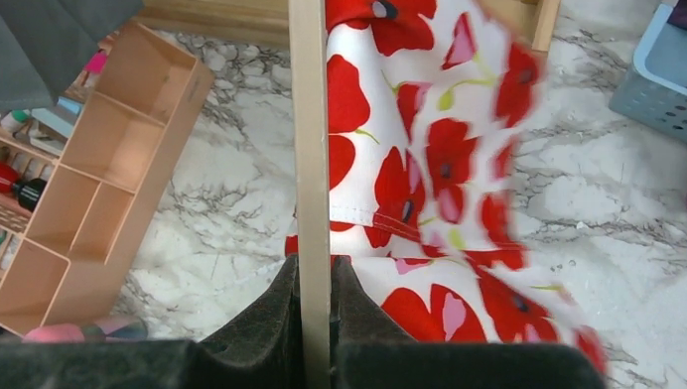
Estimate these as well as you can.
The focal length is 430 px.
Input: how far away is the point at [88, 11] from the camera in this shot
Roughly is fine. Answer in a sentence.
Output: I'd estimate 13 inches.
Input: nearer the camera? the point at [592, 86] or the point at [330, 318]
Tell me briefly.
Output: The point at [330, 318], by the look of it.
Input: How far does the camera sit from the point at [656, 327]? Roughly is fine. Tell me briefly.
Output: 15 inches from the camera.
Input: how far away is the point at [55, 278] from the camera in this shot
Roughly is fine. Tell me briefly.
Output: Estimated at 18 inches.
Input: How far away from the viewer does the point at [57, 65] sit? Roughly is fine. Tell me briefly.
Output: Looks like 12 inches.
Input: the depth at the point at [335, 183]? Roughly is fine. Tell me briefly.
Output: About 7 inches.
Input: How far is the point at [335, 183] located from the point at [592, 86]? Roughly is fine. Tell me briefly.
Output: About 15 inches apart.
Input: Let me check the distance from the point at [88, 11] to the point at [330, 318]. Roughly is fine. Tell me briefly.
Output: Looks like 14 inches.
